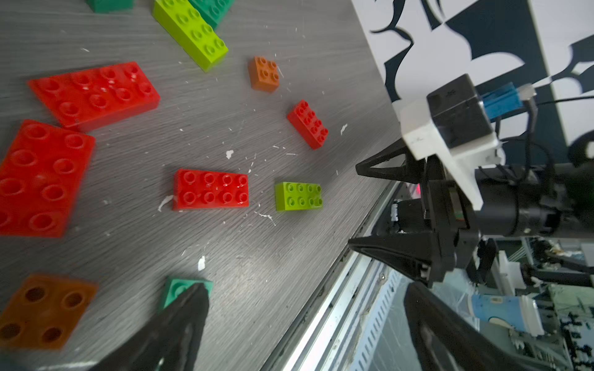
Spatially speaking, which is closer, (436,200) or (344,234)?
(436,200)

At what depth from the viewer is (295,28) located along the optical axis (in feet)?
1.195

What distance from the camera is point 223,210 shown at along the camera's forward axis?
211 mm

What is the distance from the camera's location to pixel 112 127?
0.541 feet

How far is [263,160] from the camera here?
10.17 inches

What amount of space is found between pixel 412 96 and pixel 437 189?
1.820 feet

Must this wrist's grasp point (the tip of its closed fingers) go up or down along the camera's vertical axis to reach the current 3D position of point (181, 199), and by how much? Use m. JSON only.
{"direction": "up", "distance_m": 0.034}

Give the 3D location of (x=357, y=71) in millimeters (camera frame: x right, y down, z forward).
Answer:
(133, -241, 500)

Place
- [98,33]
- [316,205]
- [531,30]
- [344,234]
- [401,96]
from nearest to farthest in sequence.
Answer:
[98,33]
[316,205]
[344,234]
[531,30]
[401,96]

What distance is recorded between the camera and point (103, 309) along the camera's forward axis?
14.1 centimetres

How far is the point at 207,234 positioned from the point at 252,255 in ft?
0.174

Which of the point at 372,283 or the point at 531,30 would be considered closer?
the point at 372,283

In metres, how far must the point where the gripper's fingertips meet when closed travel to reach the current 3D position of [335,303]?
0.234

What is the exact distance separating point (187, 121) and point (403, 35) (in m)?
0.632

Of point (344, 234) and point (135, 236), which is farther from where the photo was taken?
point (344, 234)

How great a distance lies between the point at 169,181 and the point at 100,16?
141mm

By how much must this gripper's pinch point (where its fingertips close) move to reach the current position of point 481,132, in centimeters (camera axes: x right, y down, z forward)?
(11.3, -7.7, 3.6)

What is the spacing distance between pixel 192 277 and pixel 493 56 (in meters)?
0.732

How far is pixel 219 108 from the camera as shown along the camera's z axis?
0.232 meters

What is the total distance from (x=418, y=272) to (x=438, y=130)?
0.419 ft

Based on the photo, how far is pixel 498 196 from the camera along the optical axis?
6.88 inches

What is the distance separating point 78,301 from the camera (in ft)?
0.403

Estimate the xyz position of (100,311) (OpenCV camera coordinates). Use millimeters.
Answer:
(-136, 84, 140)

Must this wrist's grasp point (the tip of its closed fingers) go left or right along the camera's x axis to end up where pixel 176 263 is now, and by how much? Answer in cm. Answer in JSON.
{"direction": "left", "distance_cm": 10.6}

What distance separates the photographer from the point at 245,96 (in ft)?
0.852

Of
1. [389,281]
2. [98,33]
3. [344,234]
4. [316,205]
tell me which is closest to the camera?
[98,33]

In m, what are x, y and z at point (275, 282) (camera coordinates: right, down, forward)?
(-0.031, 0.110, 0.234)
